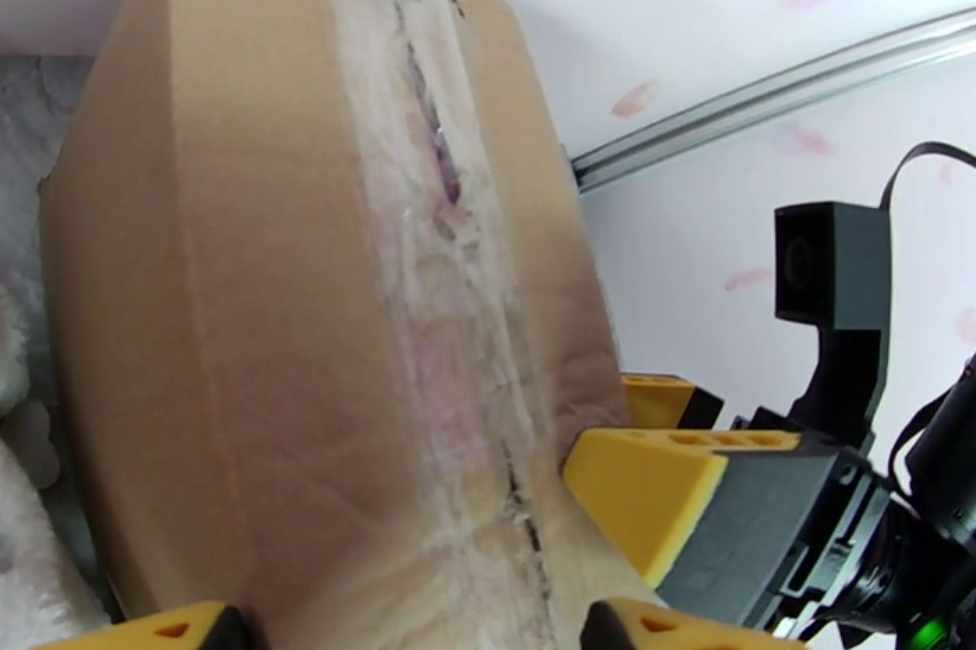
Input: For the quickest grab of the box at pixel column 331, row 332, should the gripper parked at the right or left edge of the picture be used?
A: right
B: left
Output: B
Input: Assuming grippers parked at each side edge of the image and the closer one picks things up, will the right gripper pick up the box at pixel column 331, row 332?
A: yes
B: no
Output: B
